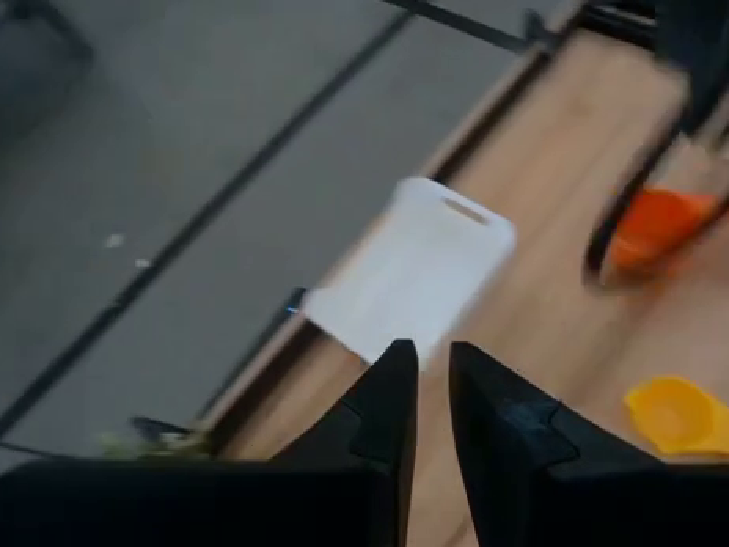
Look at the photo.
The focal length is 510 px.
For my depth test, please say which of the surface at (706, 238) and the surface at (263, 29) is the farther object.
Answer:
The surface at (263, 29), I'd say.
Which is farther from the spot the photo was taken from, the surface at (327, 112) or the surface at (355, 227)?
Answer:
The surface at (327, 112) is deeper.
the depth at the surface at (110, 41)?
Answer:
It's about 2.45 m away.
What's the camera's distance to the surface at (355, 128)?
Answer:
That's 1.87 m.
what is distance of the surface at (236, 271) to the camera
Answer:
I'd estimate 1.71 m.
